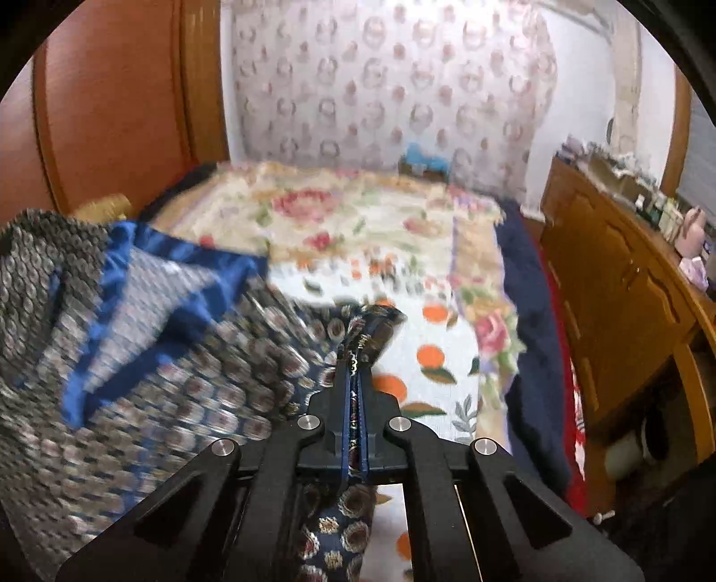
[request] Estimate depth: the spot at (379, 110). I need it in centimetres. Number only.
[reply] 154.7
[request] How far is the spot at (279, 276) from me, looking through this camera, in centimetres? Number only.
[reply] 25.4
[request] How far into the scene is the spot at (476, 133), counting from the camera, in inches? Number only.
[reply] 56.8
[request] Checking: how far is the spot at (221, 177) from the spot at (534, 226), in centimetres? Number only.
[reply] 197.5
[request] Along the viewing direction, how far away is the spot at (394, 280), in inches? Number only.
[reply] 22.2
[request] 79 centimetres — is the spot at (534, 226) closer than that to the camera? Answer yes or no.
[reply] No.
